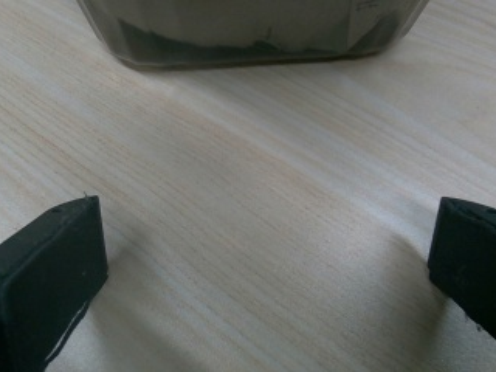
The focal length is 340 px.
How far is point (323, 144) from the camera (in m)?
0.12
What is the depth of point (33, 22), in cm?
14.3
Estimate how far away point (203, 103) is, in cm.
12.4
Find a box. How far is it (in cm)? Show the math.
Location: (250, 30)
Endpoints: (96, 34), (405, 34)
Size in pixels = 405 - 96 = 309 px
Actual size: about 11.3 cm
Distance = focal length * actual size / size in pixels = 340 * 11.3 / 309 = 12.4 cm
